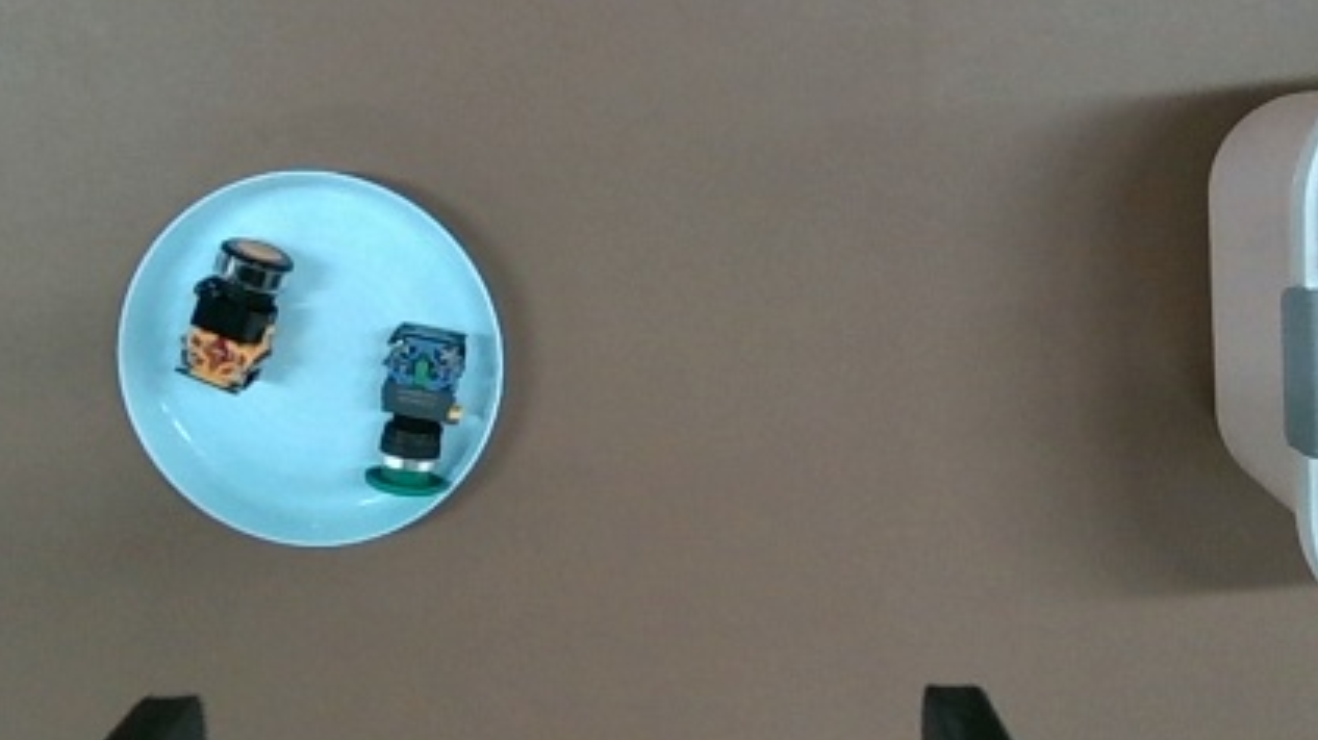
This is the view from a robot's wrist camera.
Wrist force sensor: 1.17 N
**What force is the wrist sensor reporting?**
1.17 N

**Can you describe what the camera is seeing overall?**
A light-blue plate holding two small switch-like parts sits on a plain brown surface. A pale container with a grey clip is partly visible at the right edge. Two dark gripper tips show along the bottom.

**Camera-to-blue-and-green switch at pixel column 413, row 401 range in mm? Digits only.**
569

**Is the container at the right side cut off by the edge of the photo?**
Yes, it is.

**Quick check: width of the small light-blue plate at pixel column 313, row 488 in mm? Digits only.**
187

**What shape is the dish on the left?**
The dish is round.

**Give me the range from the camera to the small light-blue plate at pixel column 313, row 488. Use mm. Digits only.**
604

